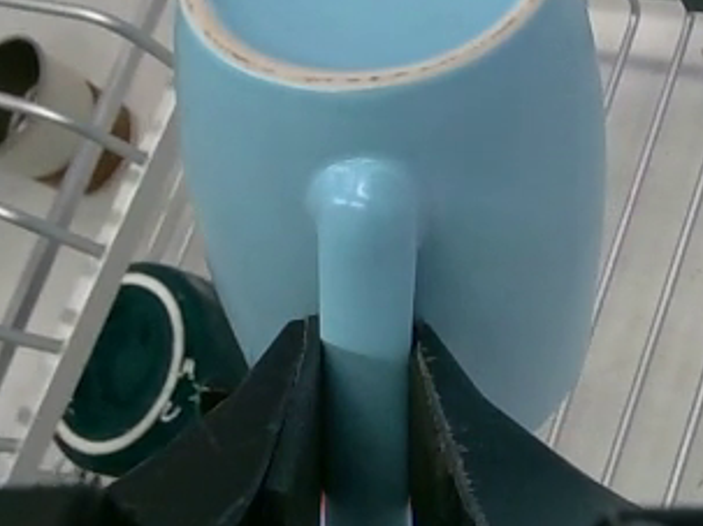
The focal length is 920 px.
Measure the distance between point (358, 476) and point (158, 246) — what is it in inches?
15.87

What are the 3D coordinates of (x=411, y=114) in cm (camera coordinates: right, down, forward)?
(0.8, -2.0, 11.9)

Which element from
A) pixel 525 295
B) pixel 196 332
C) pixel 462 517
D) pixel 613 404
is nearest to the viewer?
pixel 462 517

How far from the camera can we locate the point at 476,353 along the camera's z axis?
0.15m

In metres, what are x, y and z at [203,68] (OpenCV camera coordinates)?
(-0.021, -0.028, 0.128)

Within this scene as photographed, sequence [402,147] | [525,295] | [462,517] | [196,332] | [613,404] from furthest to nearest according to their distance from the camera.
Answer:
1. [613,404]
2. [196,332]
3. [525,295]
4. [402,147]
5. [462,517]

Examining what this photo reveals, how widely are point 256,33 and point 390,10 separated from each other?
19 mm

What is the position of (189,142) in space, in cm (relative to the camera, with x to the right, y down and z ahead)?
(-2.6, -1.9, 14.4)

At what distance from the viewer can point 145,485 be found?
8.2cm

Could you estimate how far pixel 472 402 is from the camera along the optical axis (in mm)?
104

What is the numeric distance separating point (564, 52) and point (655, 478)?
277 mm

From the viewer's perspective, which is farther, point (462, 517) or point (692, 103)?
point (692, 103)

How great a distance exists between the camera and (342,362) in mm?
127

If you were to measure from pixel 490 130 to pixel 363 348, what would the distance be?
3.5 centimetres

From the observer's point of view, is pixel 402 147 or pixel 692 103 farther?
pixel 692 103

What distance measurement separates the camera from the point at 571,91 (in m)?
0.13

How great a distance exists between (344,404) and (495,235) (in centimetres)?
3.3

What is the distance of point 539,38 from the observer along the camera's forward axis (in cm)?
12.4

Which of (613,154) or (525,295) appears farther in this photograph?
(613,154)

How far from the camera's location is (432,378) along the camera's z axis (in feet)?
0.37

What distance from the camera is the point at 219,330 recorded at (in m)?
0.34

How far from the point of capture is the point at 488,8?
123mm
